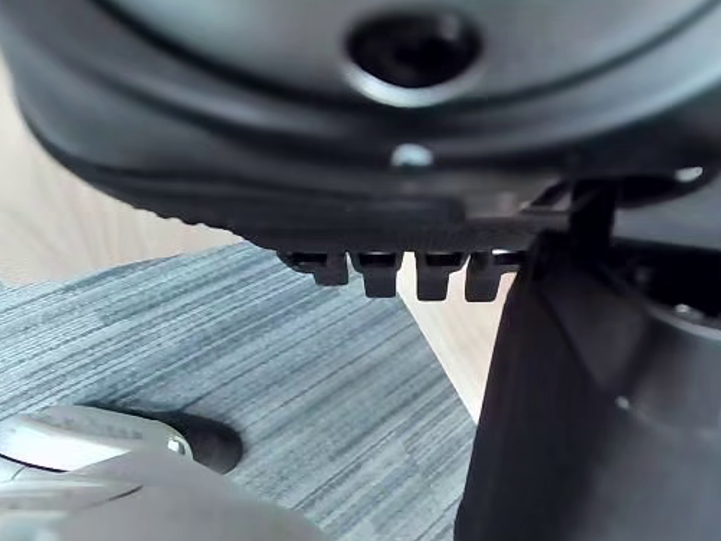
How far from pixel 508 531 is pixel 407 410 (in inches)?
24.80

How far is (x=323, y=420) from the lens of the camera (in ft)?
2.033

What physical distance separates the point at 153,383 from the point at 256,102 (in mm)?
605

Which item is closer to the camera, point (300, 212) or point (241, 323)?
point (300, 212)

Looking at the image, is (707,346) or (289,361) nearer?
(707,346)

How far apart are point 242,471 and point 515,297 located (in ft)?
1.982

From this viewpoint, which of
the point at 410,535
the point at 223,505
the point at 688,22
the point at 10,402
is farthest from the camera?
the point at 410,535

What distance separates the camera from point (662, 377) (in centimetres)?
4.0

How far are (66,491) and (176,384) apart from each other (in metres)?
0.436

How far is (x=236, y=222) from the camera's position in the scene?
0.244ft

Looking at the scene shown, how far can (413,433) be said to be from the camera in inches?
25.54

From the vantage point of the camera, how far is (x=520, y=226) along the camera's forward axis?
6.7cm

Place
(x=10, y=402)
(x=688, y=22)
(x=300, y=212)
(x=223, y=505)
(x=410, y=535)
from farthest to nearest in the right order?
(x=410, y=535) > (x=10, y=402) > (x=223, y=505) > (x=300, y=212) > (x=688, y=22)

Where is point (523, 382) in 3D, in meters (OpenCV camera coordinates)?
(0.023, 0.016, 0.058)

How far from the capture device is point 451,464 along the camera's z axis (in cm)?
65.1

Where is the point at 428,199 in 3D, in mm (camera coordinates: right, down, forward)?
(10, -10, 61)

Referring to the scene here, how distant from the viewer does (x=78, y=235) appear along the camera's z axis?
0.472 metres

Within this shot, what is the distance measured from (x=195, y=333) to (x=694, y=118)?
0.630m

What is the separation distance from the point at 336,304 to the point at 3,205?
393mm

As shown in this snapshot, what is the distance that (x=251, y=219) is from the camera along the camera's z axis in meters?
0.073

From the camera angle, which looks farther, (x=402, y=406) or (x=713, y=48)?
(x=402, y=406)

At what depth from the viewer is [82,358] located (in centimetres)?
57.1

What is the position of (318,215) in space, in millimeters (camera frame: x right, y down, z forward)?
(-6, -8, 71)
